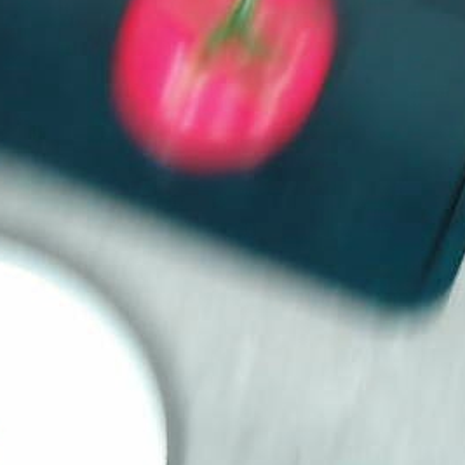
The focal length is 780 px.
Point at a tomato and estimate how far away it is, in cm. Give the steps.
Position in the image: (225, 42)
Edges: (117, 37), (332, 58)
Size in pixels = sqrt((332 - 117)^2 + (58 - 37)^2) = 216 px
Real size: about 8.0 cm
Depth = focal length * real size / size in pixels = 780 * 8.0 / 216 = 28.9 cm
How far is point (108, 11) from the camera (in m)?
0.33
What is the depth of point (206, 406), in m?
0.34
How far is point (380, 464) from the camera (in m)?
0.35
